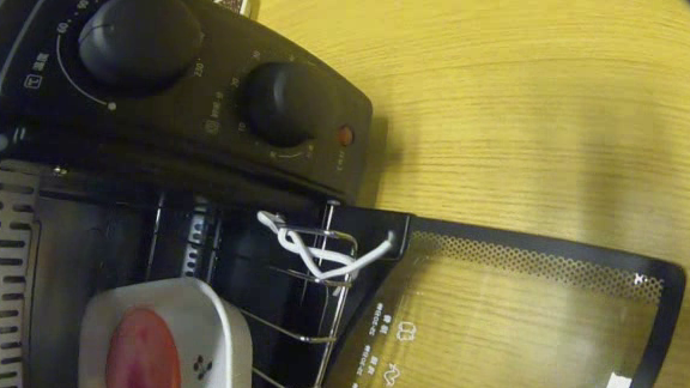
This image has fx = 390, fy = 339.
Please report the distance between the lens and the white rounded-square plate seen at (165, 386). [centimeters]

15.2 cm

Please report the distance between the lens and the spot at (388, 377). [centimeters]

17.0 cm

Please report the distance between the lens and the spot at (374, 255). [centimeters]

14.0 cm

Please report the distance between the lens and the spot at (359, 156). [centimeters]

19.3 cm

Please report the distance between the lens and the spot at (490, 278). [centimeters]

16.4 cm

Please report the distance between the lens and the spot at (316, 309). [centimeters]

16.3 cm

